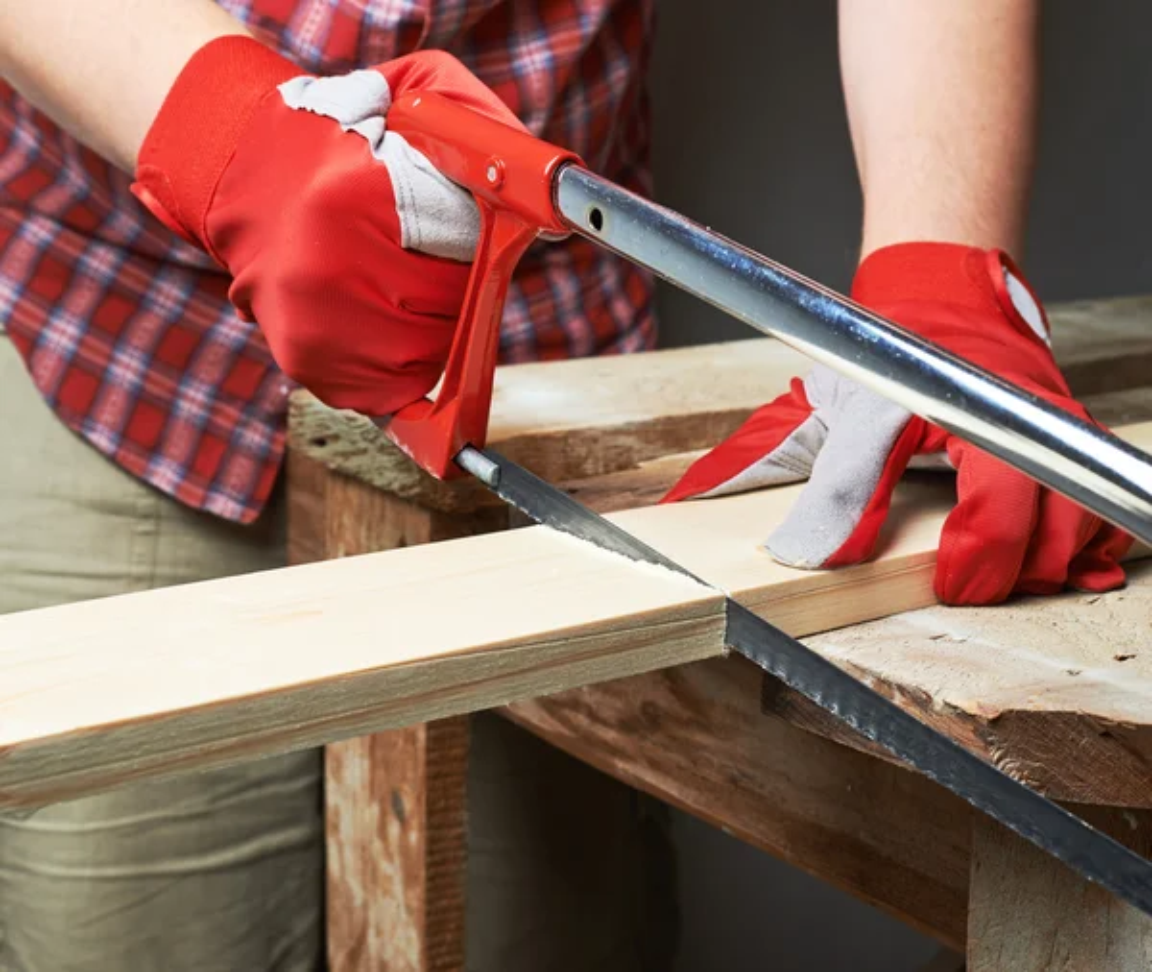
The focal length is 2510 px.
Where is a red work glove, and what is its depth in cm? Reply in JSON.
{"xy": [891, 437], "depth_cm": 90.5}
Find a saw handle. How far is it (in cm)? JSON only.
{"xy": [500, 250], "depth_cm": 89.2}
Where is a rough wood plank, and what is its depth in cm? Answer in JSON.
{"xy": [774, 784], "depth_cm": 98.9}
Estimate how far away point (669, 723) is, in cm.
100.5
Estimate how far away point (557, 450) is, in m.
1.049
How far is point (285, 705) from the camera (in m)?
0.771
